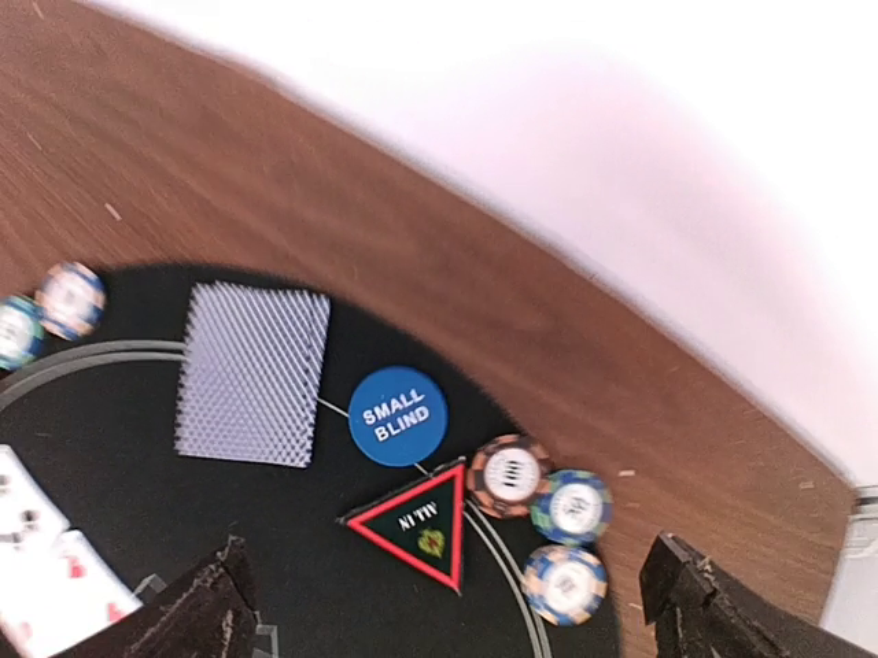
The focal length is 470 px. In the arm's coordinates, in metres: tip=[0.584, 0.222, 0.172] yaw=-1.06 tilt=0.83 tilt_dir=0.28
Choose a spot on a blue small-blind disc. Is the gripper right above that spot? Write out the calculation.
Blue small-blind disc: pixel (399, 416)
Spot straight below the gripper: (391, 540)
Error right in the image ≈ 0.004 m
Error up in the image ≈ 0.061 m
Image right, in the arm's axes = (cos(yaw), sin(yaw)) = (cos(-1.06), sin(-1.06)) = (0.489, -0.872)
Image up, in the arm's axes = (-sin(yaw), cos(yaw)) = (0.872, 0.489)
Move = error right · image right + error up · image up = 0.004 · (0.489, -0.872) + 0.061 · (0.872, 0.489) = (0.055, 0.026) m
Goal = tip + move = (0.584, 0.222) + (0.055, 0.026) = (0.639, 0.248) m
Length of the move = √(0.055² + 0.026²) = 0.061 m
Lined up (within 0.02 m)? 0.061 ≥ 0.02, so no
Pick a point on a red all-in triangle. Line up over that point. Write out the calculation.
Red all-in triangle: pixel (423, 518)
Spot straight below the gripper: (391, 540)
Error right in the image ≈ 0.015 m
Error up in the image ≈ 0.011 m
Image right, in the arm's axes = (cos(yaw), sin(yaw)) = (cos(-1.06), sin(-1.06)) = (0.489, -0.872)
Image up, in the arm's axes = (-sin(yaw), cos(yaw)) = (0.872, 0.489)
Move = error right · image right + error up · image up = 0.015 · (0.489, -0.872) + 0.011 · (0.872, 0.489) = (0.017, -0.008) m
Goal = tip + move = (0.584, 0.222) + (0.017, -0.008) = (0.601, 0.214) m
Length of the move = √(0.017² + (-0.008)²) = 0.019 m
Lined up before moving (within 0.02 m)? 0.019 < 0.02, so yes
